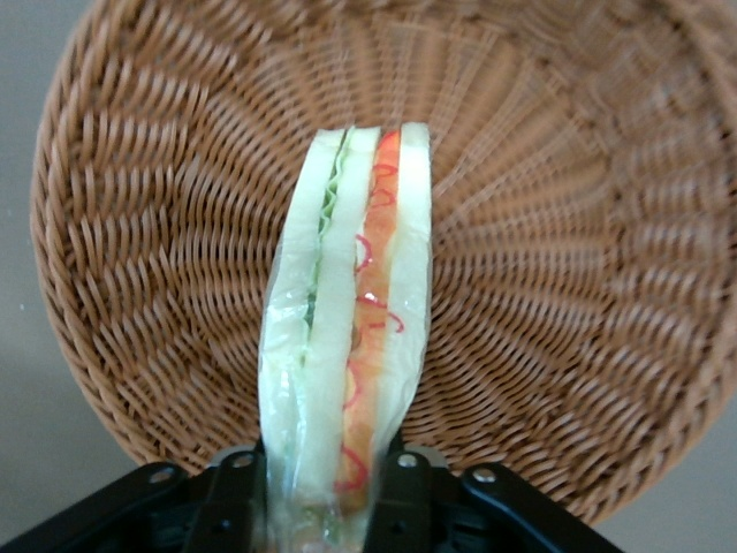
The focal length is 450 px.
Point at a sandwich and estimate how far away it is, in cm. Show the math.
Location: (346, 346)
Edge pixels: (261, 330), (425, 345)
Apparent span = sqrt((425 - 261)^2 + (345 - 330)^2) = 165 px
Physical span: about 5.0 cm
Distance = focal length * physical span / apparent span = 450 * 5.0 / 165 = 13.6 cm
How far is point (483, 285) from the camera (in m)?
0.221
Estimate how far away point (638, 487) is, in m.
0.192
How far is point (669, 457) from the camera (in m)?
0.187
